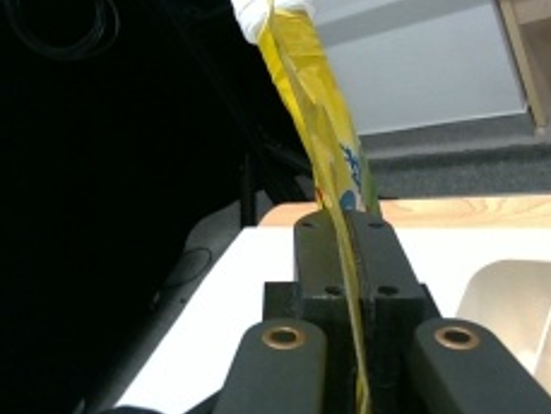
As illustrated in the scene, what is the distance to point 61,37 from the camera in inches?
52.95

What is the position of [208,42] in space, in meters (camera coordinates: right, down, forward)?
(-0.183, -0.451, 1.448)

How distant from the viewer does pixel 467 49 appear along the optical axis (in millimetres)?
1371

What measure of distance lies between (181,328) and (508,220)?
1.154 feet

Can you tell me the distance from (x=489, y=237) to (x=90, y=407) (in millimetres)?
1366

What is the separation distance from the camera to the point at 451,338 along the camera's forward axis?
73mm

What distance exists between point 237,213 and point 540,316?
1541 mm

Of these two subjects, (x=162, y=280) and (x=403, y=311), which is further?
(x=162, y=280)

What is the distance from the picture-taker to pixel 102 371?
1.514m

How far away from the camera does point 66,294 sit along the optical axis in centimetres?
141.8

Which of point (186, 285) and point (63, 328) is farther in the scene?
point (186, 285)

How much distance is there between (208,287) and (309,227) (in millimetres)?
508

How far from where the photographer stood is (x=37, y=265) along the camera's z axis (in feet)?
4.442

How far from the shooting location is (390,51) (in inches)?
58.16

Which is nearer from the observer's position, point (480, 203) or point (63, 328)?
point (480, 203)

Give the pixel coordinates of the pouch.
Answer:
[321, 111]

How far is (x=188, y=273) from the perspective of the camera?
177.8 cm

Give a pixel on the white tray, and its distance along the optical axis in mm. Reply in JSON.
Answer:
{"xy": [530, 316], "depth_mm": 315}

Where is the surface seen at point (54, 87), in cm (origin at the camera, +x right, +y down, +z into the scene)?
(-56.4, -30.4, 135.5)
